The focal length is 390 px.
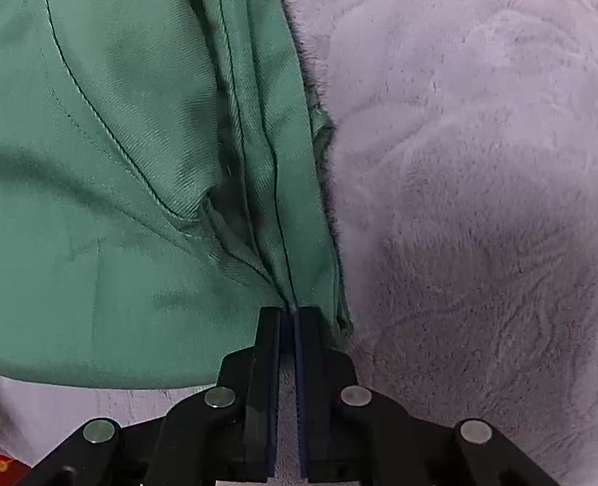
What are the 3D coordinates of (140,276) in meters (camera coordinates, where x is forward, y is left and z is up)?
(0.125, 0.054, -0.012)

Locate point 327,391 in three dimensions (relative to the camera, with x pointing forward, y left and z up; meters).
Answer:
(0.082, -0.006, -0.033)

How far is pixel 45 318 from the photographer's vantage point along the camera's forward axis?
141 millimetres

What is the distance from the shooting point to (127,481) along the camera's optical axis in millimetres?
63

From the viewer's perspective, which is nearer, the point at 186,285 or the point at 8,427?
the point at 186,285

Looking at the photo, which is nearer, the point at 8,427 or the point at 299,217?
the point at 299,217

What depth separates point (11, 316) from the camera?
145mm

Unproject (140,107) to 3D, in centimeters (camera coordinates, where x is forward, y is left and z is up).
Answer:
(9.4, 4.3, 3.6)

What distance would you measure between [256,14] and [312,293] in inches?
3.46

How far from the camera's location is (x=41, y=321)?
0.141 m

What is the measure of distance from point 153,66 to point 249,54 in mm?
29

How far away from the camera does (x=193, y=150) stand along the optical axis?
0.096 metres

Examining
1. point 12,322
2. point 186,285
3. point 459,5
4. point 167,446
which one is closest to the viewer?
point 167,446

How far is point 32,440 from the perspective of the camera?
0.538ft

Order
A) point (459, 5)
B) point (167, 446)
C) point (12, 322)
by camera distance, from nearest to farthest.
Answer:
1. point (167, 446)
2. point (459, 5)
3. point (12, 322)

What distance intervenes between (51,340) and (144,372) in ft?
0.175

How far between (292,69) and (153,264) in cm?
7.7

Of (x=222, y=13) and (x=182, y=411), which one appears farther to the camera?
(x=222, y=13)

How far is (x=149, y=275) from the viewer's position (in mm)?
124

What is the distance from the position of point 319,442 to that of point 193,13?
0.116 meters

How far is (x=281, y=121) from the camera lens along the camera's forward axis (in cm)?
11.1

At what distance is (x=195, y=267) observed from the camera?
11.9cm

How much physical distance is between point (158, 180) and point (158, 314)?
50 mm
